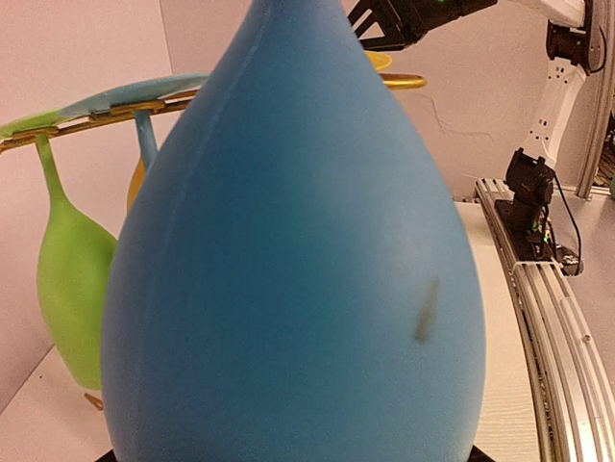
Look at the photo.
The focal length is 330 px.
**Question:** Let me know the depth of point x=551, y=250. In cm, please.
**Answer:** Estimated at 47.7 cm.

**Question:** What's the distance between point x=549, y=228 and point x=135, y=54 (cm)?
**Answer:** Roughly 92.7 cm in a straight line.

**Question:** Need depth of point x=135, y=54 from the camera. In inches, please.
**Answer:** That's 23.4 in.

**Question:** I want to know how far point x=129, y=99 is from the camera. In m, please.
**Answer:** 0.108 m.

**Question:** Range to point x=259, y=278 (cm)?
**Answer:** Point x=259, y=278 sits about 5.0 cm away.

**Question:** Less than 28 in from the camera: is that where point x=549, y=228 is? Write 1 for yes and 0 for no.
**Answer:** 1

